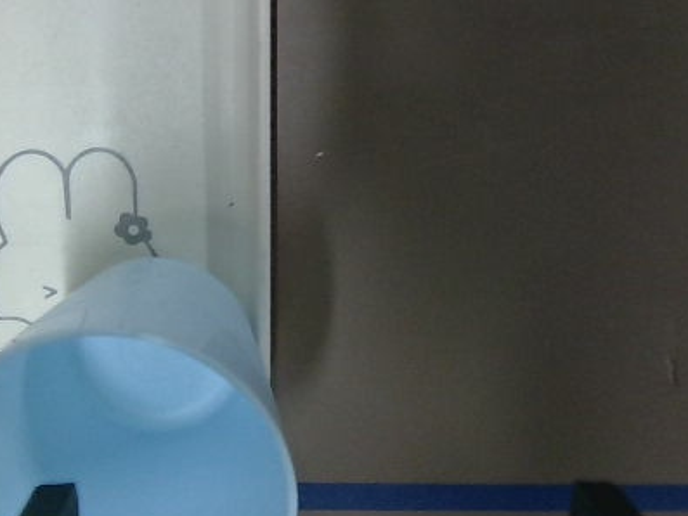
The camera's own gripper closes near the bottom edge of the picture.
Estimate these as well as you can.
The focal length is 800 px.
Lining my fingers up with the cup at (132, 397) takes a sideways move of 53 mm left.
Along the tool axis, the cup at (132, 397) sits beyond the tool tip by 75 mm.
